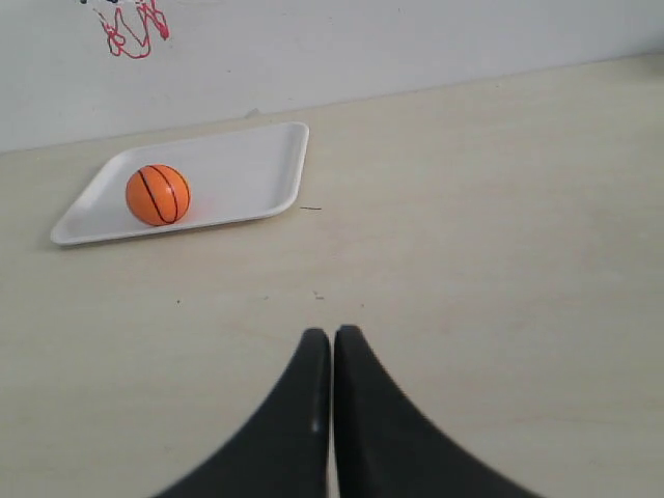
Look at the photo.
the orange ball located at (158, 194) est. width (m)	0.057
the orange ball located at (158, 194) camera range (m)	0.474
